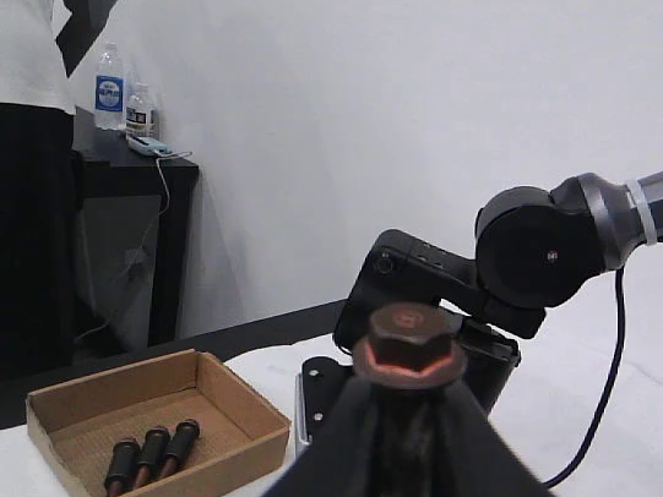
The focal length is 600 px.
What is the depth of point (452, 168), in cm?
92.6
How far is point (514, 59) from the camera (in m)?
0.82
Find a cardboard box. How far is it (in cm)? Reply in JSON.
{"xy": [77, 418], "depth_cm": 52.6}
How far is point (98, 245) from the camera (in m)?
1.85
